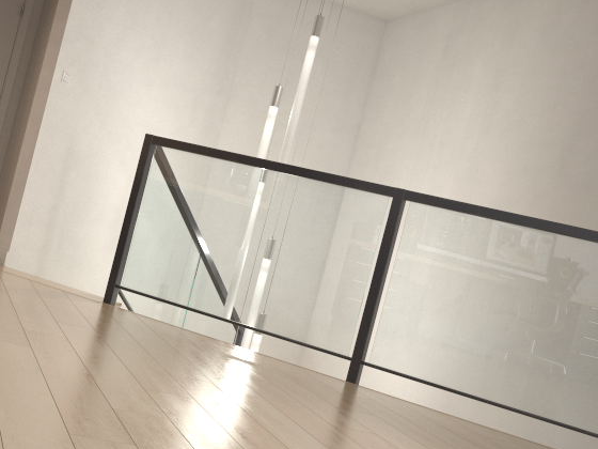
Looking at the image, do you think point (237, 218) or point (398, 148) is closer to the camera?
point (237, 218)

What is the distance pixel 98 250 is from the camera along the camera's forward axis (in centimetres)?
681

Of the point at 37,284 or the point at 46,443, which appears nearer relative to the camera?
the point at 46,443

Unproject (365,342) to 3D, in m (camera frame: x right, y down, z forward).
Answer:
(0.33, 0.59, 4.75)

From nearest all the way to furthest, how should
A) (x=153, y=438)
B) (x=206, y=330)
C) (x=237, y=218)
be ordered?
(x=153, y=438), (x=237, y=218), (x=206, y=330)

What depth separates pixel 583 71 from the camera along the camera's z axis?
568 centimetres

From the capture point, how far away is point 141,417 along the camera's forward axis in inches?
109

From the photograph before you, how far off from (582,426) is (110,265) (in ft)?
12.5

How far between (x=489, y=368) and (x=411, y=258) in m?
0.65

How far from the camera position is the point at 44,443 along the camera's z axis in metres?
2.24

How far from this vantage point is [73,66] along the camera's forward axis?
240 inches

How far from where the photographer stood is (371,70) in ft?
27.8

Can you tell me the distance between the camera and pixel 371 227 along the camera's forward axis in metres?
4.83

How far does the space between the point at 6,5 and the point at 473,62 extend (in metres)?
3.61

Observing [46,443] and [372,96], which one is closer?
[46,443]

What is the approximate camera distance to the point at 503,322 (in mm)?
4524

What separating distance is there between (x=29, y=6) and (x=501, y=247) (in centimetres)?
456

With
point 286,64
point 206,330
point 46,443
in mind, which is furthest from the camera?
point 286,64

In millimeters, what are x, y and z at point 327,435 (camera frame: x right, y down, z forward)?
(96, 723, 3251)

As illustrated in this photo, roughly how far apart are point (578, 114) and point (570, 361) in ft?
5.93

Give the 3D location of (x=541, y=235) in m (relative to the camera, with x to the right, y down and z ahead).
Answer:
(1.13, 0.05, 4.50)

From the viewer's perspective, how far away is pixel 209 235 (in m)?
5.19

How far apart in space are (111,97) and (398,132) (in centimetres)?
242
